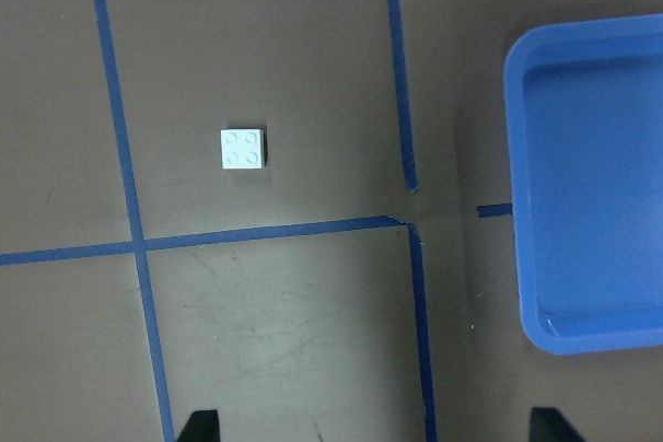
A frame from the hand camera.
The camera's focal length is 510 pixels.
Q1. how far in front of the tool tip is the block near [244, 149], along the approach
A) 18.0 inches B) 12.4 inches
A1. B

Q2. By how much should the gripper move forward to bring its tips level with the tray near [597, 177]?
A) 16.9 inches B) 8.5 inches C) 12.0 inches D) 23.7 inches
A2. C

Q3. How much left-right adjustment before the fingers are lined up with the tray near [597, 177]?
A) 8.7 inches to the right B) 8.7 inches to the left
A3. A

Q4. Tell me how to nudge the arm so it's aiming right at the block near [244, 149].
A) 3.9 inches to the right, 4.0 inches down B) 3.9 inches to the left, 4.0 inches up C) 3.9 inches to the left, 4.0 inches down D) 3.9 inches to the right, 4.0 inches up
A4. B

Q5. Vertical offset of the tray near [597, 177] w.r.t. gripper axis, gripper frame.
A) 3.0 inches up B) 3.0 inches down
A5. A

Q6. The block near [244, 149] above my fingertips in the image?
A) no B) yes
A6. B

